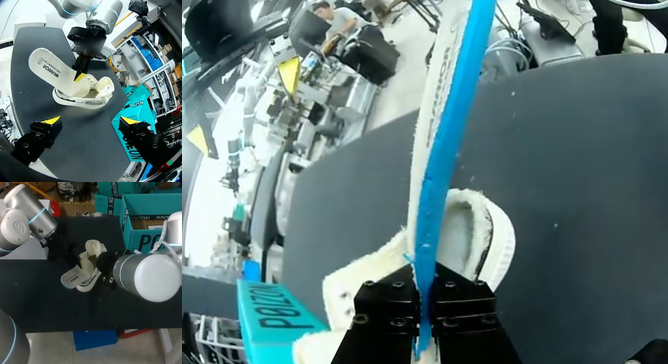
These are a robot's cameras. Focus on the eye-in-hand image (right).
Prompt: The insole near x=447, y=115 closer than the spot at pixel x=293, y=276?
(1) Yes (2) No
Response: 1

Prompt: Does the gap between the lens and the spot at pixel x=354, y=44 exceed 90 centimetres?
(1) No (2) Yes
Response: 2

